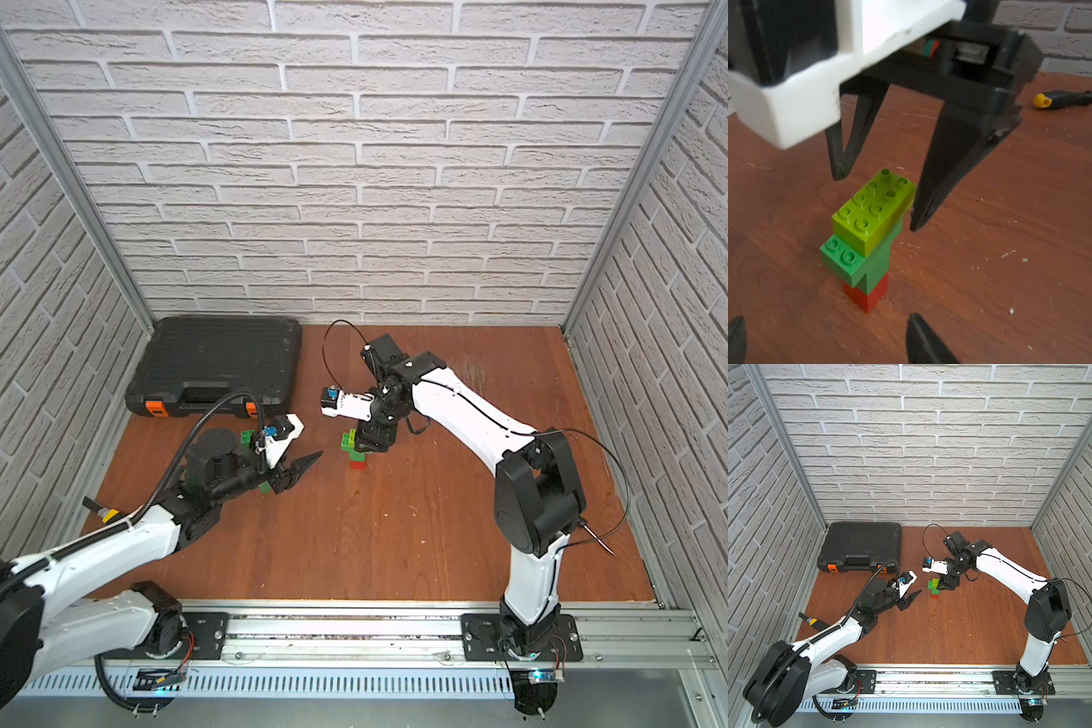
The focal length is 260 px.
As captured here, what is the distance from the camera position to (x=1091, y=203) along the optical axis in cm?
37.7

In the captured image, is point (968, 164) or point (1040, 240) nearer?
point (968, 164)

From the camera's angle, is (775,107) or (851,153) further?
(851,153)

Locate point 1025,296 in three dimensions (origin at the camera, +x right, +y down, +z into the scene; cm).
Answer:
(9.9, 9.9, 28.8)

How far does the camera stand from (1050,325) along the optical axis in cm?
27.4

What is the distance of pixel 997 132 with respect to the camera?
0.127 meters

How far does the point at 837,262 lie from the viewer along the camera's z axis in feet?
0.588

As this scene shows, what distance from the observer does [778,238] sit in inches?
11.60

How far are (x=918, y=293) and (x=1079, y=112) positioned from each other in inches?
15.77

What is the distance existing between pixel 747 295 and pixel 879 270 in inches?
5.86

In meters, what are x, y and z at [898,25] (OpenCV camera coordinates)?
(-0.005, -0.051, 0.093)

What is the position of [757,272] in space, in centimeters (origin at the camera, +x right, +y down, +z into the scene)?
(-16.7, 9.6, 26.3)

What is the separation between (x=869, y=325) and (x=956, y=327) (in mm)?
77

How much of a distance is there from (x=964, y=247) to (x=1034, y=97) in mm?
340

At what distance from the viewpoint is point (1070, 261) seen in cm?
32.0

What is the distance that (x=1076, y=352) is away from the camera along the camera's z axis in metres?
0.263

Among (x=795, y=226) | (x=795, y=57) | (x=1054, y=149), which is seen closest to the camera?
(x=795, y=57)

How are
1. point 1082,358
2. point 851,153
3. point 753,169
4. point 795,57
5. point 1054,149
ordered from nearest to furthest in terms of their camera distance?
point 795,57 → point 851,153 → point 1082,358 → point 753,169 → point 1054,149

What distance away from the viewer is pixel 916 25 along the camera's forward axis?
9.5 centimetres

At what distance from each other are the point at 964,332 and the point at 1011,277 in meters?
0.075

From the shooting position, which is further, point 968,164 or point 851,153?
point 851,153

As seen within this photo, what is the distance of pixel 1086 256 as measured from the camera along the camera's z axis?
1.071 feet
